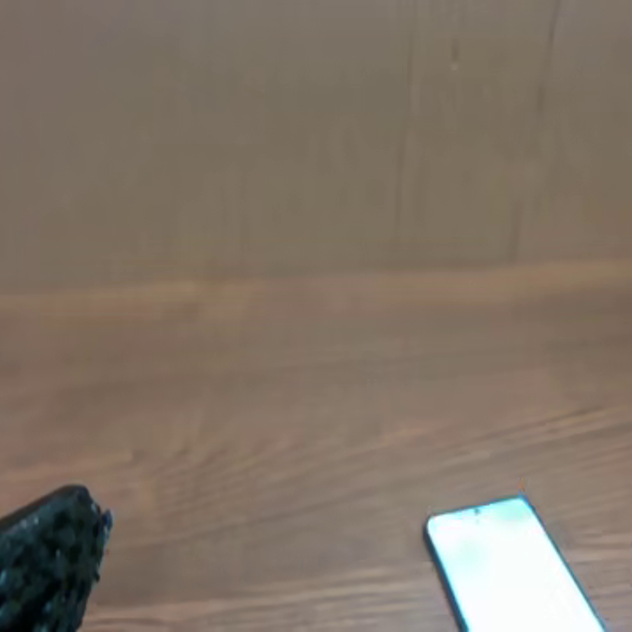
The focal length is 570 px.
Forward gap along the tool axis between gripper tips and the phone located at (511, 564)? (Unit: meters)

0.174

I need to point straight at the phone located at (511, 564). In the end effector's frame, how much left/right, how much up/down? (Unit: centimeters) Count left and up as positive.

-8.1, -21.6

